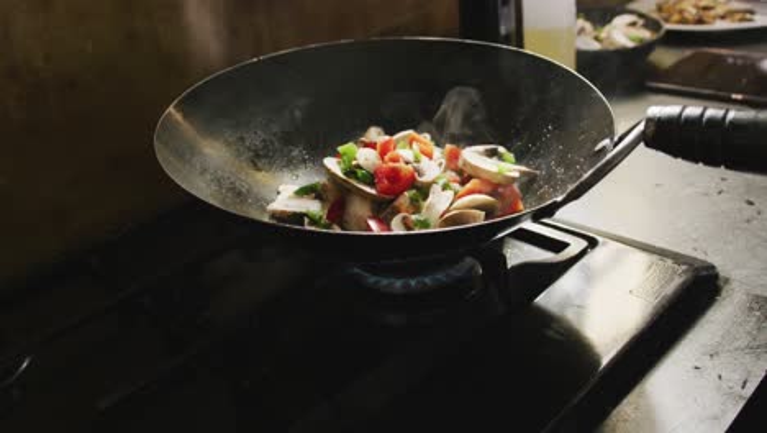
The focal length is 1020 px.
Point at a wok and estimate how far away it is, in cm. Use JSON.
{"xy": [394, 97], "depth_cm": 84.0}
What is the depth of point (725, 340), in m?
0.663
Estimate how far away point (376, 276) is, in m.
0.709
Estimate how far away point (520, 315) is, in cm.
68.9
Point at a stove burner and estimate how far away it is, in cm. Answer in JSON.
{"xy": [422, 291], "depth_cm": 70.6}
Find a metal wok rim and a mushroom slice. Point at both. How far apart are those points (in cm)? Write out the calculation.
Metal wok rim: pixel (500, 223), depth: about 61.4 cm
Mushroom slice: pixel (490, 164), depth: about 73.2 cm
Difference across the image: about 4.2 cm
Depth difference = 73.2 - 61.4 = 11.8 cm
Straight-line distance = sqrt(difference across the image^2 + depth difference^2) = sqrt(4.2^2 + 11.8^2) = 12.5 cm
